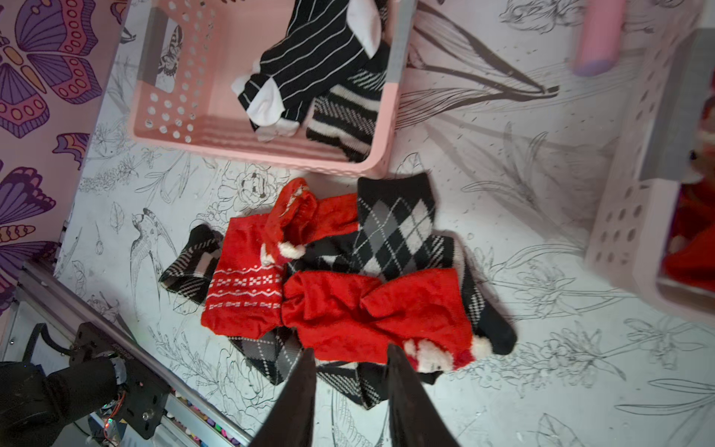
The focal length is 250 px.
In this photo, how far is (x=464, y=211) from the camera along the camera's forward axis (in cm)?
24.2

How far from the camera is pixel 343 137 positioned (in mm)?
257

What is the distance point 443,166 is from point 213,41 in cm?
34.6

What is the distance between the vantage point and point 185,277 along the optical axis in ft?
0.92

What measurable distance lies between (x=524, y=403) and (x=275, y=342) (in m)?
0.23

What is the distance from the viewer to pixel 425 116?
0.26 m

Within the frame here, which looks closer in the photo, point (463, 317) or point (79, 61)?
point (463, 317)

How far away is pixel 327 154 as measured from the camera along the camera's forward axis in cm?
28.7

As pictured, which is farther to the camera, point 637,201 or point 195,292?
point 195,292

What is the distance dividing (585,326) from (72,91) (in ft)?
2.65

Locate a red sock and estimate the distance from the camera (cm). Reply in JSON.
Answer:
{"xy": [372, 310], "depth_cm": 21.6}

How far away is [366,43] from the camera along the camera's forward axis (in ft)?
0.80

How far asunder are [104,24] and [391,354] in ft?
2.39

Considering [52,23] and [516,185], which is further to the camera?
[52,23]

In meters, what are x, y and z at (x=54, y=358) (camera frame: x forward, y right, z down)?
(0.403, -0.477, 0.210)

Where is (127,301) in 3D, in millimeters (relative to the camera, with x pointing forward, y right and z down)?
(380, -338, 117)

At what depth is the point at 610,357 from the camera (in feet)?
0.66

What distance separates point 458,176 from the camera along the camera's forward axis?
0.25 m
